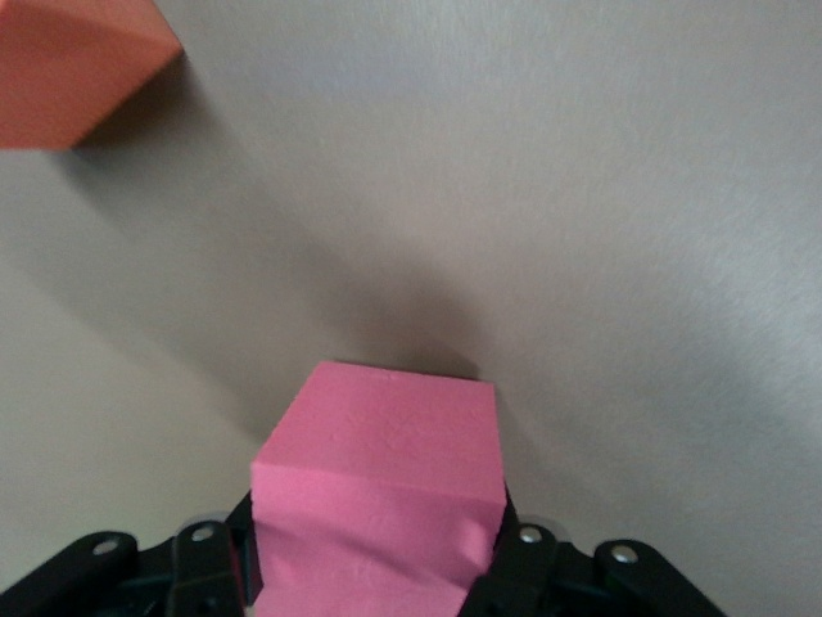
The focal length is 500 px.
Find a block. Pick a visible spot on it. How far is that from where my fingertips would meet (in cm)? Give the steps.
Where the fingertips would meet: at (383, 502), depth ≈ 16.4 cm
Block: at (378, 485), depth ≈ 10.9 cm
Forward = object depth − fingertip depth = 10.9 − 16.4 = -5.5 cm
Right of the fingertips ≈ 0.2 cm
Down from the fingertips ≈ -2.5 cm
Straight-line distance = √(forward² + right² + down²) = √((-5.5)² + 0.2² + (-2.5)²) = 6.0 cm
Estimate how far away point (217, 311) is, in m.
0.184
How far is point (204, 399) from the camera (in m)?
0.199
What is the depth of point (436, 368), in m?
0.176
